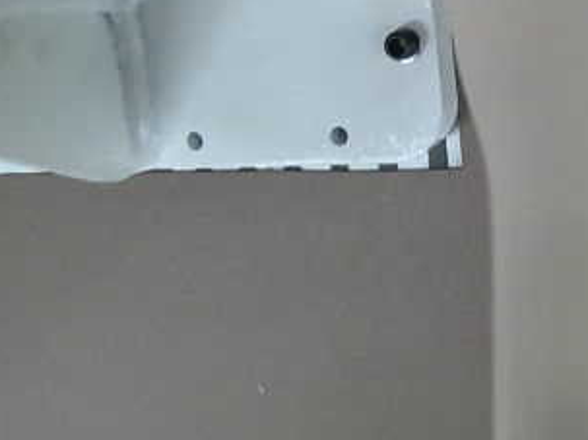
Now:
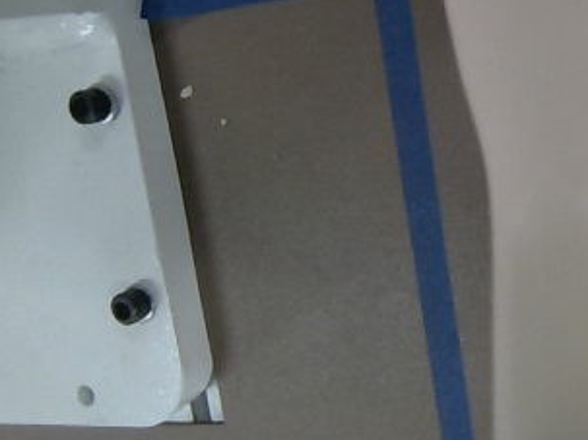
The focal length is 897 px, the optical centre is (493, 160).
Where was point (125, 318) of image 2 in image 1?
[398, 54]
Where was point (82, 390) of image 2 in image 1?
[335, 131]
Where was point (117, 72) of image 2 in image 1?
out of view
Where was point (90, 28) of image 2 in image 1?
out of view
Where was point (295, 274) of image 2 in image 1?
hidden
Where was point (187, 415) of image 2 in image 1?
[426, 160]
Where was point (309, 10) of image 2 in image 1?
out of view
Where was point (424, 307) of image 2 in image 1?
out of view
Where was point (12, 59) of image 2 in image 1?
out of view
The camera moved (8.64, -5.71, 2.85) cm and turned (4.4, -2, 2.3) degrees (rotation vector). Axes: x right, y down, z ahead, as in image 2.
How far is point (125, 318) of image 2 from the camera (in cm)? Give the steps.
Match in image 1: (398, 54)
Lens distortion: small
Corrected for the turn = (398, 54) rotated by (-4.4, 2, -2.3) degrees = (427, 127)
Disparity in x = 427 - 125 = 302 px
Pixels from centre = 427 - 493 = -66 px
Depth = (focal length * move right - pixels from centre * move ahead) / disparity = (897 * 8.64 - (-66) * 2.85) / 302 = (7750.08 - (-188.1)) / 302 = 7938.18 / 302 = 26.3 cm
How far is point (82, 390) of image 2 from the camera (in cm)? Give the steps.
Match in image 1: (335, 131)
Lens distortion: small
Corrected for the turn = (335, 131) rotated by (-4.4, 2, -2.3) degrees = (367, 206)
Disparity in x = 367 - 82 = 285 px
Pixels from centre = 367 - 493 = -126 px
Depth = (focal length * move right - pixels from centre * move ahead) / disparity = (897 * 8.64 - (-126) * 2.85) / 285 = (7750.08 - (-359.1)) / 285 = 8109.18 / 285 = 28.5 cm
